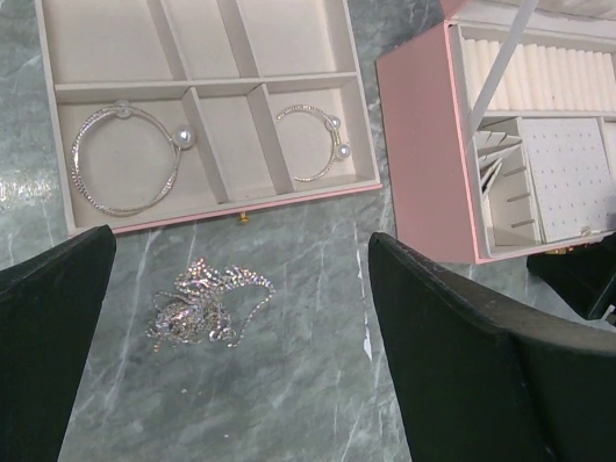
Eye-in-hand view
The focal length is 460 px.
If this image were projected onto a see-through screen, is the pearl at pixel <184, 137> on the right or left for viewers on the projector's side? left
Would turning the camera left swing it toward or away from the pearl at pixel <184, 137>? toward
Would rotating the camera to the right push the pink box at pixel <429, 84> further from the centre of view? no
